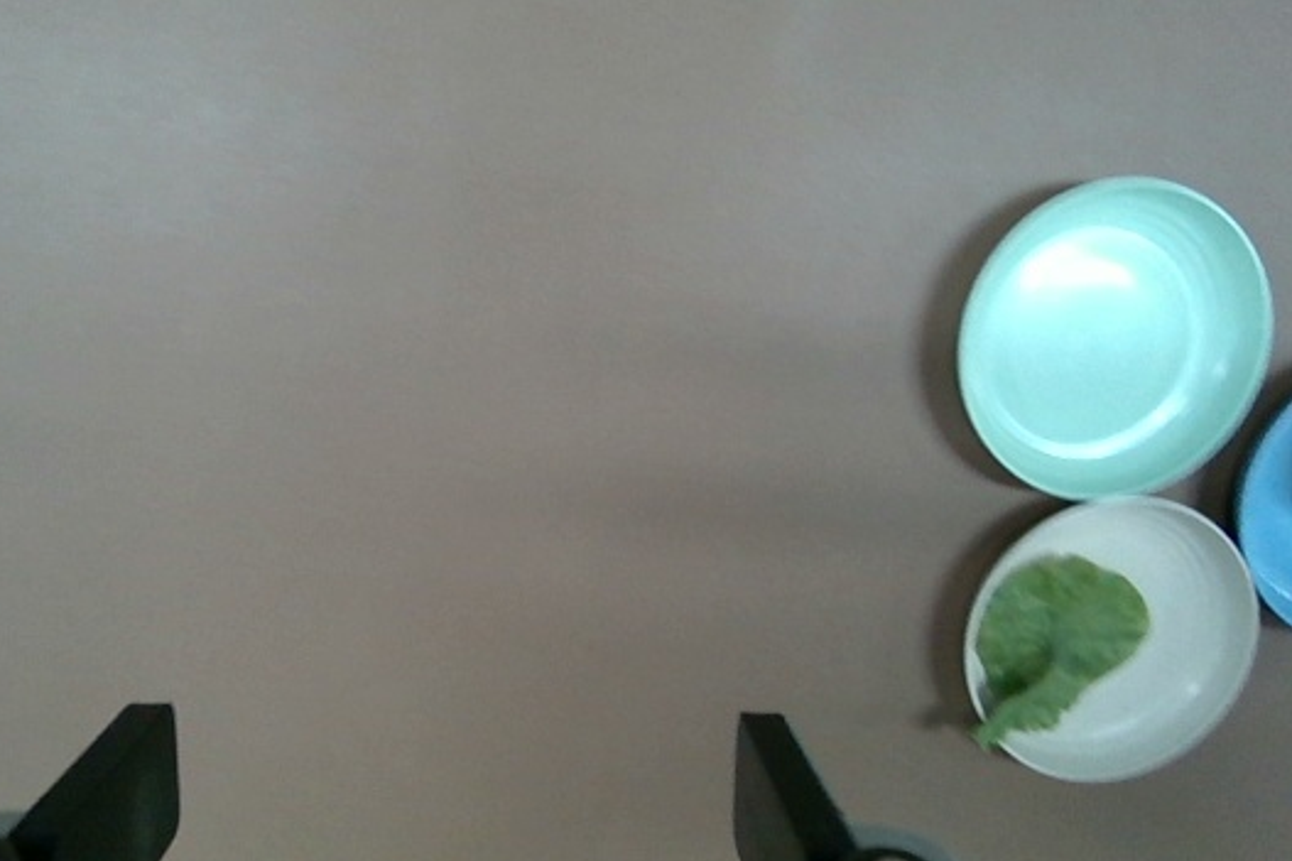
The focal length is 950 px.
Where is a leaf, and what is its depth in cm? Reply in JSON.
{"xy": [1055, 636], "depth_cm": 62.8}
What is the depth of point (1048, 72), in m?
0.57
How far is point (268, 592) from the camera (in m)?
0.60
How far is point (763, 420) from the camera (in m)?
0.60
